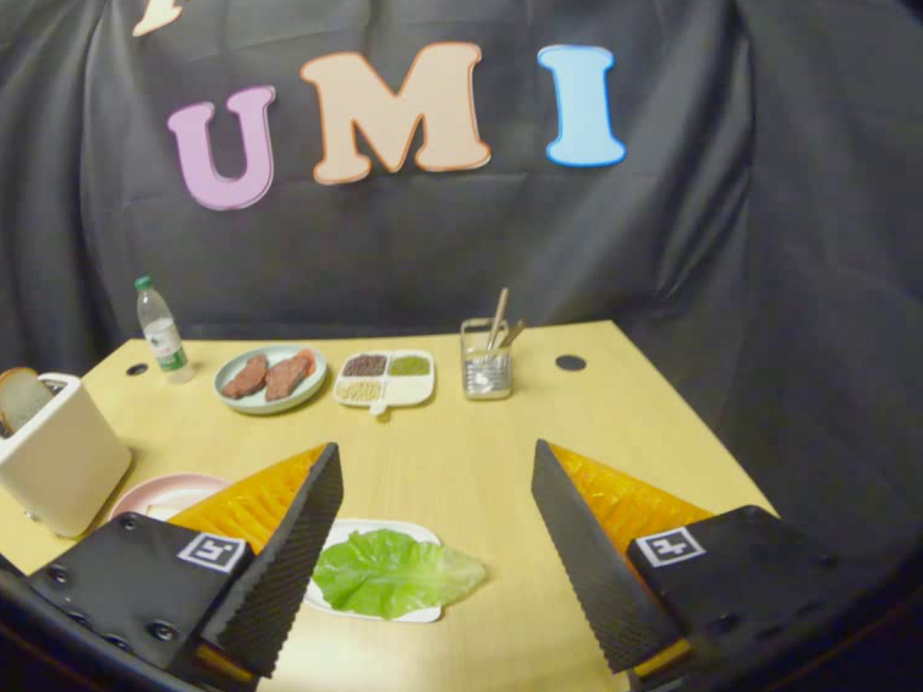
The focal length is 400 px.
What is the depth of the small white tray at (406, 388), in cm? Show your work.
Actual size: about 16.3 cm
Edges: (334, 382), (433, 382)
Size in pixels = 433 - 334 = 99 px
Depth = focal length * actual size / size in pixels = 400 * 16.3 / 99 = 65.9 cm
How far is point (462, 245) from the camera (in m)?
0.82
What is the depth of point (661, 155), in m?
0.69
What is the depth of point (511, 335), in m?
0.55
